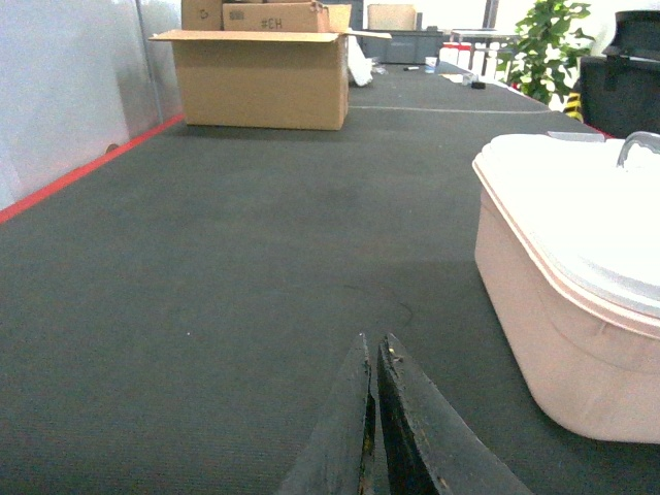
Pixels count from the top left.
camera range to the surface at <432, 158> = 97.5 centimeters
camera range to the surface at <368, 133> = 115.9 centimeters
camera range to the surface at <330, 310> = 46.9 centimeters
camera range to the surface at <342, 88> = 115.6 centimeters
